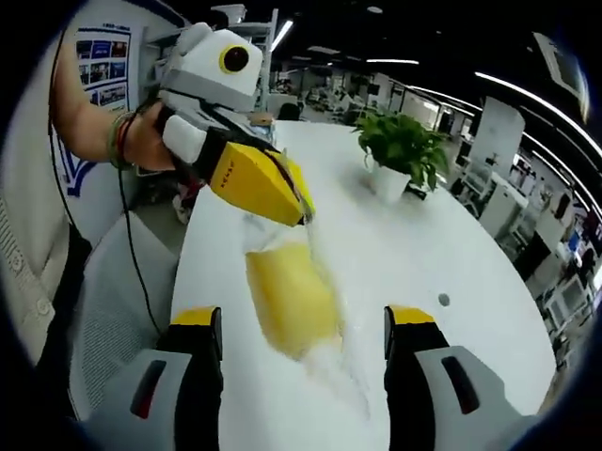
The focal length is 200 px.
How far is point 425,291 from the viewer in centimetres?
39.7

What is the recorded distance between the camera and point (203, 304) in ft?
1.058

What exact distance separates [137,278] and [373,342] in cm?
45.6

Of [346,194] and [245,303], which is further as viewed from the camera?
[346,194]

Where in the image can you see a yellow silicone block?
[290, 293]

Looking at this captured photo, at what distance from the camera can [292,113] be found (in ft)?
7.511

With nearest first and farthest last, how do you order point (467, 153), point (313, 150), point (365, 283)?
point (365, 283), point (313, 150), point (467, 153)

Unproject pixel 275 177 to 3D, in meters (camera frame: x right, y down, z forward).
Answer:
(-0.012, -0.021, 0.089)

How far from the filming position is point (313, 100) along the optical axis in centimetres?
541.2

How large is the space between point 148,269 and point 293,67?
6.657m

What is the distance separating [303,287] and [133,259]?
35.2cm

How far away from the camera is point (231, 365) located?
246 mm

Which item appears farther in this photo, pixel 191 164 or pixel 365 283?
pixel 365 283

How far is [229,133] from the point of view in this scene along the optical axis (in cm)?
10.0

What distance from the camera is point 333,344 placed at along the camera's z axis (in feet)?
0.982

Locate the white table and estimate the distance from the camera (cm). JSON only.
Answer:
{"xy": [470, 254], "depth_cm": 51.9}

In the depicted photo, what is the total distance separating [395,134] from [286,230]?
445 millimetres

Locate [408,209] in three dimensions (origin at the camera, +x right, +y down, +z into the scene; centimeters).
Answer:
(40.6, -5.2, 68.1)

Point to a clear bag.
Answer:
(299,310)

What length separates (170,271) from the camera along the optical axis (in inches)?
14.20

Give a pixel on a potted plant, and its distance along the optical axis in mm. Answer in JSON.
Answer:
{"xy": [399, 156], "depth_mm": 545}
